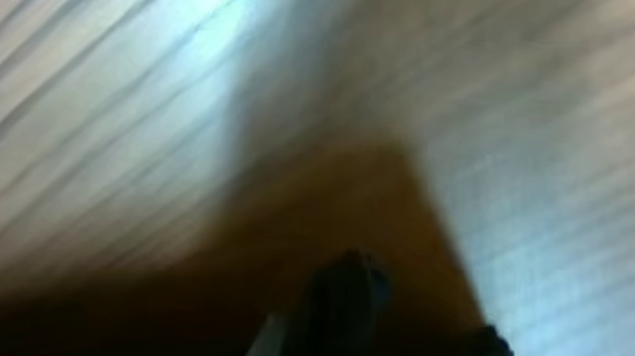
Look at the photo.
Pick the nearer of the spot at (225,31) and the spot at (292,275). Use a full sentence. Of the spot at (225,31) and the spot at (292,275), the lower depth value goes to the spot at (225,31).
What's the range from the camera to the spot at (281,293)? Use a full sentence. Relative to the camera, the spot at (281,293) sits at a depth of 15.9 cm.
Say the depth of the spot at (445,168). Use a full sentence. The spot at (445,168) sits 14.4 cm from the camera.
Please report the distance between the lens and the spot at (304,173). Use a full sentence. The camera sees the spot at (304,173) at a depth of 14.6 cm.
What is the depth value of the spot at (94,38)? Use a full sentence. In this image, the depth of the spot at (94,38) is roughly 13.6 cm.
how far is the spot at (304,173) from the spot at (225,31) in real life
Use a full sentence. The 3D distance between the spot at (225,31) and the spot at (304,173) comes to 4.0 cm.
